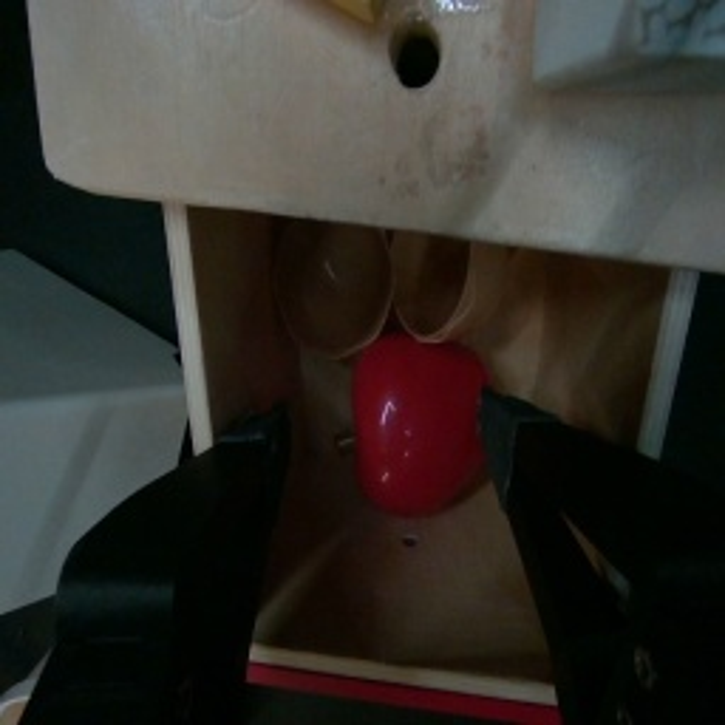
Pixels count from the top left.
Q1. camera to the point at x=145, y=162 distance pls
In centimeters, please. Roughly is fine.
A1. The camera is 8 centimeters from the point at x=145, y=162.

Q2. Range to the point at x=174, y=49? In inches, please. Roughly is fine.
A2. It's about 3 inches away.

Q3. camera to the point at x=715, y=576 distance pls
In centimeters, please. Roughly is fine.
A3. The point at x=715, y=576 sits about 7 centimeters away.

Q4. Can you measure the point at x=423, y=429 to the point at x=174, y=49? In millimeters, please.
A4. Best guess: 103 millimeters.

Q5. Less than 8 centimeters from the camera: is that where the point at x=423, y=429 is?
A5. no

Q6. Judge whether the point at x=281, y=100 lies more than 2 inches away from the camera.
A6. yes

